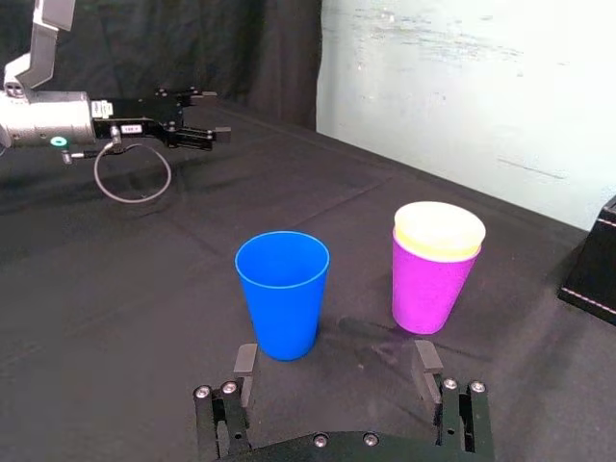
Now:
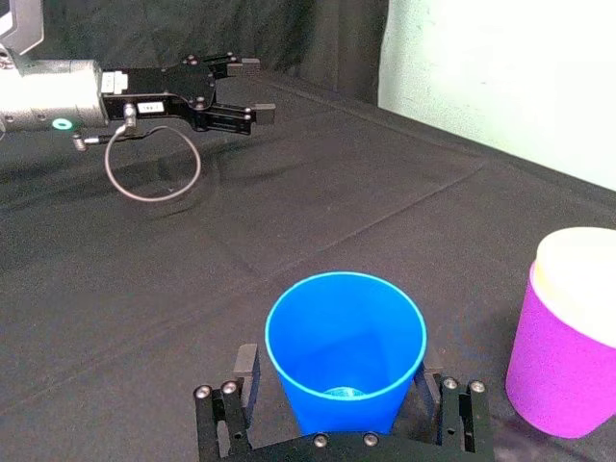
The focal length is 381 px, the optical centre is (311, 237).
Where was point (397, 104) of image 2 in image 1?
[333, 130]
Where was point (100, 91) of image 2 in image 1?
[91, 116]
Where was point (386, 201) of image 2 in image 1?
[318, 202]
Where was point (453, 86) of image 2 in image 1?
[378, 115]
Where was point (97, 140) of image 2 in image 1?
[82, 155]
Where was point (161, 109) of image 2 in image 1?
[139, 130]
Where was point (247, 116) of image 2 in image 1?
[209, 137]
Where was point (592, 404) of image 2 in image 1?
[430, 301]
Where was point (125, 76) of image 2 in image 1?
[110, 104]
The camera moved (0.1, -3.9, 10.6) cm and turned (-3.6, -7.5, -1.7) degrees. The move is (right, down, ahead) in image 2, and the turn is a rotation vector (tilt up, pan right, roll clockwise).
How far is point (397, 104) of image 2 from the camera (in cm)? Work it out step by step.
Match in image 1: (333, 130)
Lens distortion: small
With the camera's turn undone = (333, 130) rotated by (3.6, 7.5, 1.7) degrees = (388, 103)
Shift in x = 388 - 397 = -9 px, too small to triangulate
Depth ~ 92.1 cm
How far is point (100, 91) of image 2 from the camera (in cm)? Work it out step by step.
Match in image 1: (91, 116)
Lens distortion: small
With the camera's turn undone = (91, 116) rotated by (3.6, 7.5, 1.7) degrees = (153, 92)
Shift in x = 153 - 100 = 53 px
Pixels from centre = 153 - 311 = -158 px
Depth = (focal length * move right - pixels from centre * move ahead) / shift = (381 * 0.1 - (-158) * 10.6) / 53 = (38.1 - (-1674.8)) / 53 = 1712.9 / 53 = 32.3 cm
